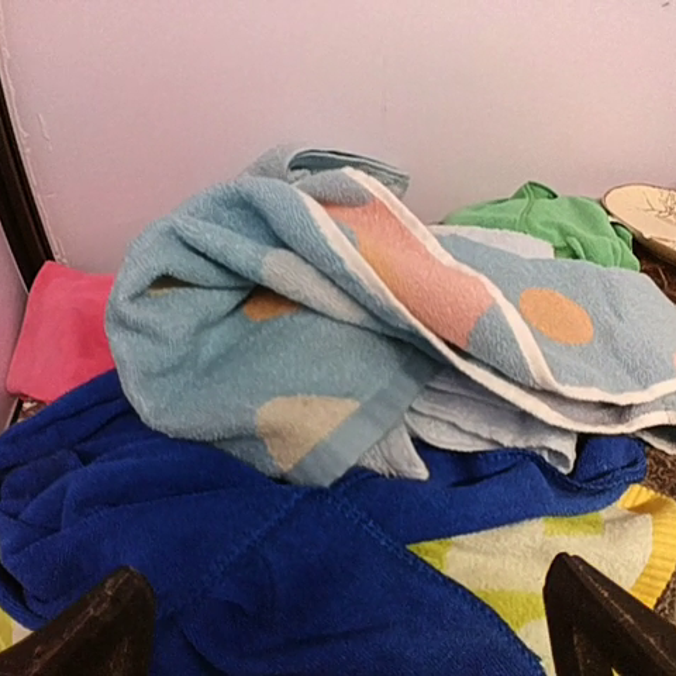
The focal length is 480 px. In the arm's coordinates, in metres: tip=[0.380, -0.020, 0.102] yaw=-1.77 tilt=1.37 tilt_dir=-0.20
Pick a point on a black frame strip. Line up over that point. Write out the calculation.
Black frame strip: at (27, 254)
Where the gripper would land: below the picture
Error right in the picture ≈ -0.304 m
Error up in the picture ≈ 0.325 m
Picture right, in the arm's axes = (cos(yaw), sin(yaw)) = (cos(-1.77), sin(-1.77)) = (-0.198, -0.980)
Picture up, in the arm's axes = (-sin(yaw), cos(yaw)) = (0.980, -0.198)
Move = error right × picture right + error up × picture up = -0.304 × (-0.198, -0.980) + 0.325 × (0.980, -0.198) = (0.379, 0.234) m
Target = tip + move = (0.380, -0.020) + (0.379, 0.234) = (0.759, 0.214) m
Distance to move = √(0.379² + 0.234²) = 0.445 m
Lined up before moving (within 0.02 m)? 0.445 ≥ 0.02, so no
